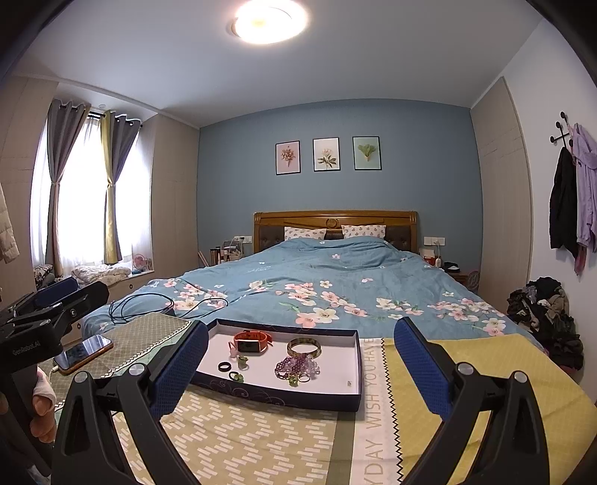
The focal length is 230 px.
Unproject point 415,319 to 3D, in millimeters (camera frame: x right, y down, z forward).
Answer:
(399, 209, 699)

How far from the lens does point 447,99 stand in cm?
176.5

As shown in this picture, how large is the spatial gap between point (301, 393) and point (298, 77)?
2500 mm

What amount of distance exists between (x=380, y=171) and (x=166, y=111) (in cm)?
268.4

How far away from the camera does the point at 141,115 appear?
1888mm

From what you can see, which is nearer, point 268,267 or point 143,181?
point 268,267

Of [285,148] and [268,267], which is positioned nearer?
[268,267]

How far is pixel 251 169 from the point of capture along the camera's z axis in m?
2.662

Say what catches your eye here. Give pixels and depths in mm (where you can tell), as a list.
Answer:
- orange-strapped watch (252, 342): 392 mm
- open dark-blue tray (287, 397): 255 mm
- gold-green bangle (304, 347)
- green-stoned ring (293, 379)
- black ring (224, 366)

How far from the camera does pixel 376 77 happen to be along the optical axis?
5.517 feet

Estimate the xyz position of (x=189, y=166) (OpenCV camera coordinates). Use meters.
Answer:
(-1.518, -1.259, 2.722)

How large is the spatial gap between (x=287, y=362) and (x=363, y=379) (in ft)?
0.419

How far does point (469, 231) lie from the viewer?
206.7 centimetres

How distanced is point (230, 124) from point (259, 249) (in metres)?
1.804

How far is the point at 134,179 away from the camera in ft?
7.177

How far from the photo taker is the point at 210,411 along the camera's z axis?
23.7cm

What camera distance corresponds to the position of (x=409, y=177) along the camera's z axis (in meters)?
2.185

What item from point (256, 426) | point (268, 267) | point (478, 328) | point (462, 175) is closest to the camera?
point (256, 426)
